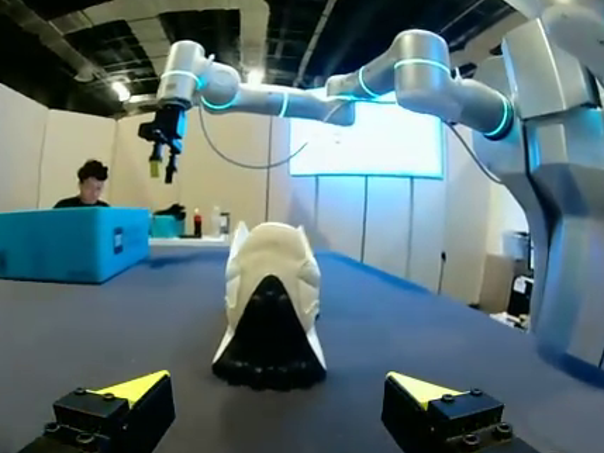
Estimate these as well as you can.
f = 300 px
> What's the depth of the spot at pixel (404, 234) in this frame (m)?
2.50
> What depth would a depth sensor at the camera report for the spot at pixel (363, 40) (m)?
3.52
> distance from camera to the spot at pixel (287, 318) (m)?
0.20
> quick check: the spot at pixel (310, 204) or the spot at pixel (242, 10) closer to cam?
spot at pixel (310, 204)
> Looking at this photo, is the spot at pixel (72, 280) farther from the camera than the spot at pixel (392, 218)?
no
